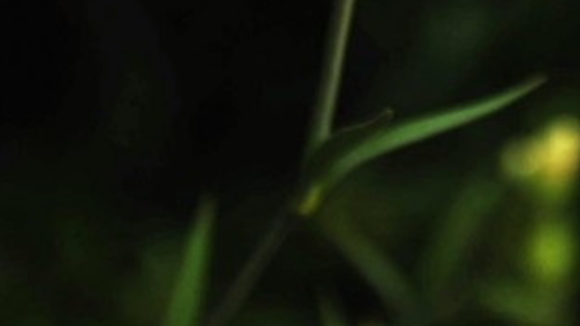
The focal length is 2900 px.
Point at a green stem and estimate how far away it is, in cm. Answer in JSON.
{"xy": [315, 137], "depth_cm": 20.6}
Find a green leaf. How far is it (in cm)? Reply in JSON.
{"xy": [421, 130], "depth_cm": 21.0}
